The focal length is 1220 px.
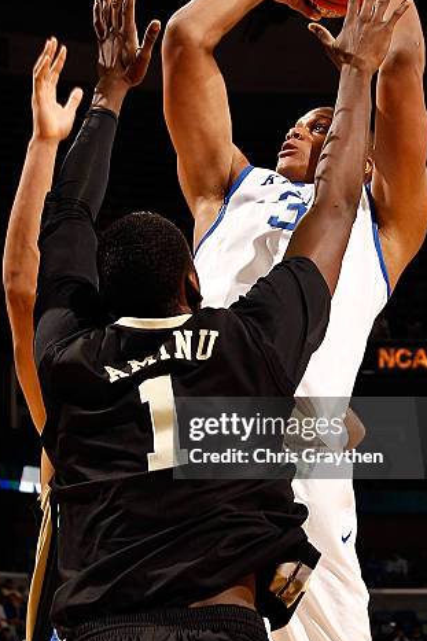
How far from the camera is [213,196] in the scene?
3.59m

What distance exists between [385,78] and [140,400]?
5.72ft

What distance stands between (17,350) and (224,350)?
1764 mm

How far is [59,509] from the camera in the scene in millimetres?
2151

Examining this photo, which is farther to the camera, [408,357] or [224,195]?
[408,357]

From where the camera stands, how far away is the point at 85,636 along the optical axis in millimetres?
2004

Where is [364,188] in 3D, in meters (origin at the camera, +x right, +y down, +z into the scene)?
(0.44, -0.38, 3.53)

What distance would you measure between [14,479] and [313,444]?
1221 centimetres

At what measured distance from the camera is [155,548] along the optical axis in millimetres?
1972

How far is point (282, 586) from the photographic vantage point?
211cm

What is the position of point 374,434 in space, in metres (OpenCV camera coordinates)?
(1.98, 1.40, 14.97)

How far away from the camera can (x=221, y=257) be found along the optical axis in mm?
3378

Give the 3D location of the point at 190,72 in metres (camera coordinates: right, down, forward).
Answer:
(-0.07, -0.70, 3.41)

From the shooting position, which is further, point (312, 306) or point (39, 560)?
point (39, 560)

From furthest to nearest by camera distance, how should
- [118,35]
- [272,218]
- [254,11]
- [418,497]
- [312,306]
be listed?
[254,11]
[418,497]
[272,218]
[118,35]
[312,306]

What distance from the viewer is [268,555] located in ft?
6.58

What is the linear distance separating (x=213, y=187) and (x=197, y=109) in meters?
0.25

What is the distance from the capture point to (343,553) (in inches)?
122

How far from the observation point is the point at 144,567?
1.96m

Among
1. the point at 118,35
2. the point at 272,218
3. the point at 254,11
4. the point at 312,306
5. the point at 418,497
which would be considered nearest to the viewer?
the point at 312,306

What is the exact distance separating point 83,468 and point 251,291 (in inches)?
16.6

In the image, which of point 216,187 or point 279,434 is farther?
point 216,187

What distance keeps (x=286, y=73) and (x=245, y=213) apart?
17002mm
